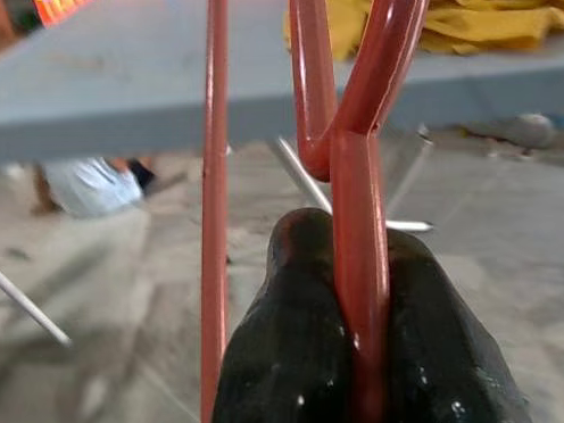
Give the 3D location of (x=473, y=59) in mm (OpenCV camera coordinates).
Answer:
(159, -126, 368)

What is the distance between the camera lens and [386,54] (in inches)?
2.53

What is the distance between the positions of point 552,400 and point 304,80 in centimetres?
100.6

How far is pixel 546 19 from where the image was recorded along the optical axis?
1.215 ft

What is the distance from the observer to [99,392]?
991 mm

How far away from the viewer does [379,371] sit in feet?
0.201

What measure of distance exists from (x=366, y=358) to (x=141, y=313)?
1.178m

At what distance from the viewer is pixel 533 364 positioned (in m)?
0.914

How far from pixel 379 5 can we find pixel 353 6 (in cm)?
36.8

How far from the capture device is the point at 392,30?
0.063 meters

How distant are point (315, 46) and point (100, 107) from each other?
314mm

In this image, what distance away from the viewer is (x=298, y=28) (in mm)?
94

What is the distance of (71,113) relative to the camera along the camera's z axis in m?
0.366

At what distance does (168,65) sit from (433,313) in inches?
16.52

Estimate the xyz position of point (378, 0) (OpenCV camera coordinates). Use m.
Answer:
(0.014, -0.030, 0.064)

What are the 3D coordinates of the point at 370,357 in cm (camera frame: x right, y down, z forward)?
(1.2, 2.0, 6.2)

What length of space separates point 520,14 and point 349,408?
423 mm

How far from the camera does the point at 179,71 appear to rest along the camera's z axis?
16.42 inches
